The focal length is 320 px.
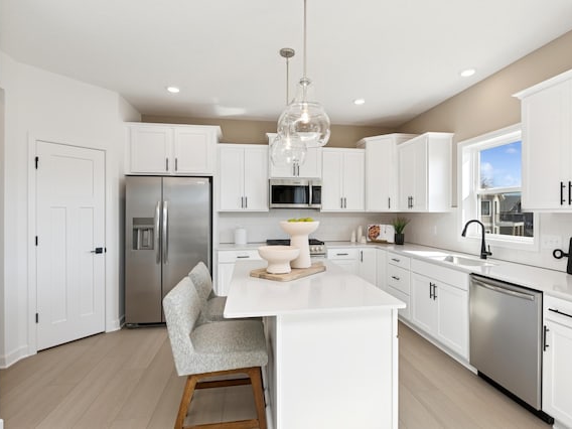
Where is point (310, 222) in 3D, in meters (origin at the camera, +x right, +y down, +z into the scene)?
(0.18, 0.05, 2.27)

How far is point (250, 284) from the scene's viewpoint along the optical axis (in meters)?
2.07

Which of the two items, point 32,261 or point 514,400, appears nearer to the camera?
point 514,400

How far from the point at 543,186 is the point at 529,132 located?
437 millimetres

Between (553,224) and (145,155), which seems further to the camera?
(145,155)

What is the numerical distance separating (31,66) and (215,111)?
1957mm

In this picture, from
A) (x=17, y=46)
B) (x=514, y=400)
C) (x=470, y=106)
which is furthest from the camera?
(x=470, y=106)

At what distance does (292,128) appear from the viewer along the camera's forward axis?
7.18ft

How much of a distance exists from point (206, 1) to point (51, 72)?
216cm

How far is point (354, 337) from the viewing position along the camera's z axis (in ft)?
5.64

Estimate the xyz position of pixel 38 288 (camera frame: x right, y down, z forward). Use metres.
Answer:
(-2.46, 0.74, 3.30)

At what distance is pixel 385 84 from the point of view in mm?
3481

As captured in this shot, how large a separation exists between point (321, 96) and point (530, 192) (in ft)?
8.02

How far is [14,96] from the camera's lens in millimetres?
3100

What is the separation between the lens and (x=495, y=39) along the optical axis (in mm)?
2514

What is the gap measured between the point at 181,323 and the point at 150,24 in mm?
2197

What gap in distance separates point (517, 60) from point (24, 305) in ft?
17.0

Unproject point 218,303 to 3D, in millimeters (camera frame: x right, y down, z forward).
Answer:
(-554, 734, 2657)

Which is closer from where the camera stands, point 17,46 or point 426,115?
point 17,46

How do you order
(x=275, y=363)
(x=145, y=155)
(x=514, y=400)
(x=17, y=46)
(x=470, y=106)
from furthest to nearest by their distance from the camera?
1. (x=145, y=155)
2. (x=470, y=106)
3. (x=17, y=46)
4. (x=514, y=400)
5. (x=275, y=363)

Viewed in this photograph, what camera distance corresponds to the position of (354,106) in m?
4.24

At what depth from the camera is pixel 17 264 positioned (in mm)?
3149

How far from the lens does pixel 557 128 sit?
2.13 meters
